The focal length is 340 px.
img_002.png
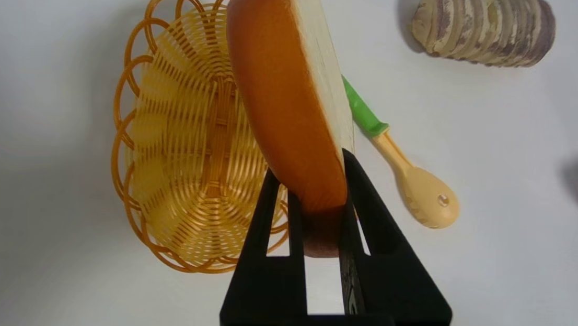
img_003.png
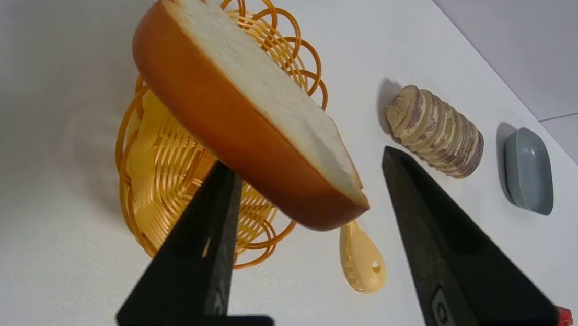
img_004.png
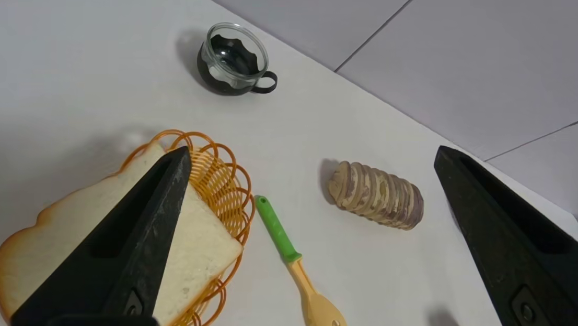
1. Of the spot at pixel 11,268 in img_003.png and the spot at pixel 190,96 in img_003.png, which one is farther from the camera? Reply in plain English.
The spot at pixel 11,268 in img_003.png is further away.
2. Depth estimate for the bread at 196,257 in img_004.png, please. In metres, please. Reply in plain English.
Its depth is about 0.241 metres.
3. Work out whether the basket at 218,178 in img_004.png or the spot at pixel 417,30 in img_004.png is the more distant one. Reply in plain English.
The spot at pixel 417,30 in img_004.png is further away.
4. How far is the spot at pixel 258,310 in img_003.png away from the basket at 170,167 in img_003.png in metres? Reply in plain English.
Straight line: 0.128 metres.
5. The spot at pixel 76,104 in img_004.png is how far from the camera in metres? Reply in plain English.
That's 0.308 metres.
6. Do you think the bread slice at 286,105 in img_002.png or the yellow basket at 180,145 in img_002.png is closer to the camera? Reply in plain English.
The bread slice is the nearer one.
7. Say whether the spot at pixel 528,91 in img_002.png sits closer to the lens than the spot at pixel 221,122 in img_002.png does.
No
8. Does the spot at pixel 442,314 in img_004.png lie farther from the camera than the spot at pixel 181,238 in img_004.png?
Yes
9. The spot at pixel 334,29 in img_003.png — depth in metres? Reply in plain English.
Roughly 0.341 metres from the viewpoint.
